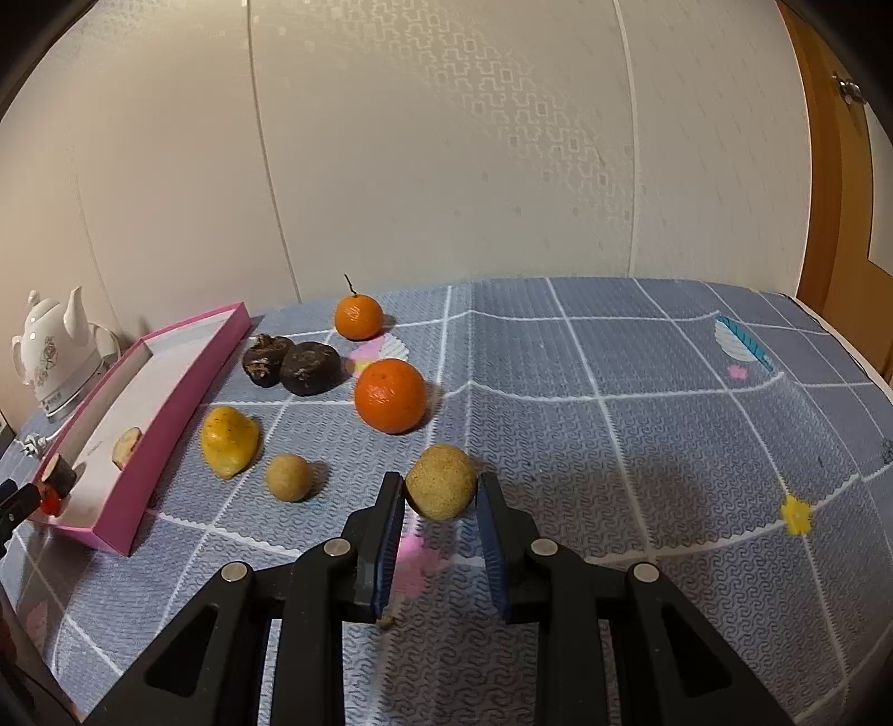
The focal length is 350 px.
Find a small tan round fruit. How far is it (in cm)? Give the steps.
Position in the image: (441, 477)
Endpoints: (421, 514), (463, 451)
Apparent size = sqrt((463 - 421)^2 + (514 - 451)^2) = 76 px
Physical size ≈ 2.6 cm
Depth = focal length * physical size / apparent size = 350 * 2.6 / 76 = 12.0 cm
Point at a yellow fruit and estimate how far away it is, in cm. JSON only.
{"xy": [230, 437], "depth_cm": 16.8}
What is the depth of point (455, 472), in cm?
11.1
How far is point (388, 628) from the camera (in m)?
0.103
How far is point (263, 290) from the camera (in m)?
0.370
